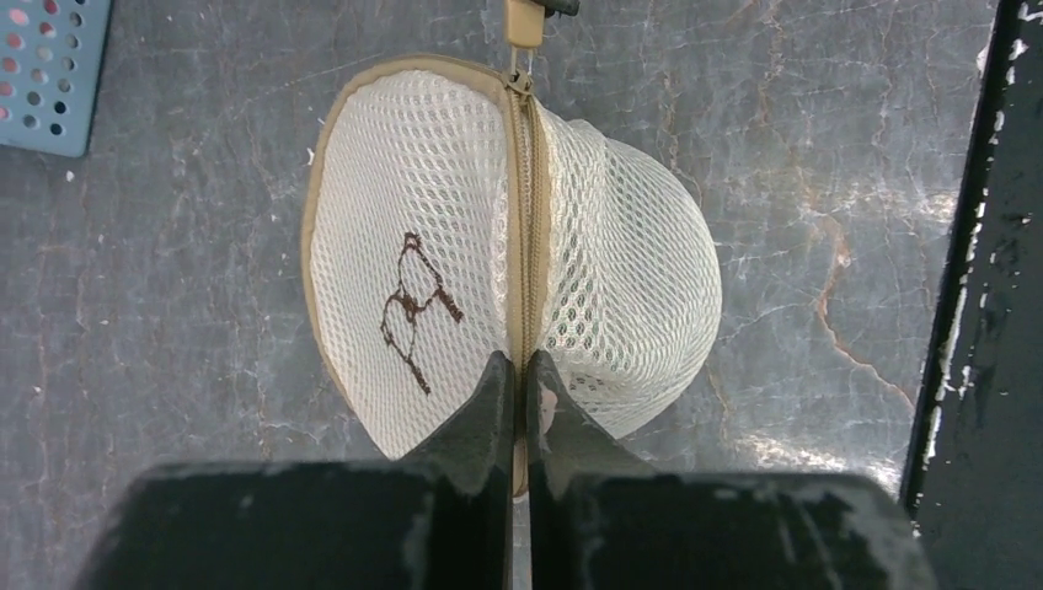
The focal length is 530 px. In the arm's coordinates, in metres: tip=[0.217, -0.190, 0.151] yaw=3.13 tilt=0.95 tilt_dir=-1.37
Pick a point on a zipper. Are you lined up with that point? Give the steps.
Zipper: at (531, 221)
Spot straight below the gripper: (603, 340)
Error right in the image ≈ 0.008 m (measured in the arm's xy plane; from this camera angle, the point appears left of the landing spot)
Error up in the image ≈ 0.037 m
Image right, in the arm's axes = (cos(yaw), sin(yaw)) = (cos(3.13), sin(3.13)) = (-1.000, 0.012)
Image up, in the arm's axes = (-sin(yaw), cos(yaw)) = (-0.012, -1.000)
Move = error right × image right + error up × image up = 0.008 × (-1.000, 0.012) + 0.037 × (-0.012, -1.000) = (-0.008, -0.037) m
Target = tip + move = (0.217, -0.190) + (-0.008, -0.037) = (0.209, -0.227) m
Distance to move = √((-0.008)² + (-0.037)²) = 0.038 m
Lined up (within 0.02 m)? 0.038 ≥ 0.02, so no
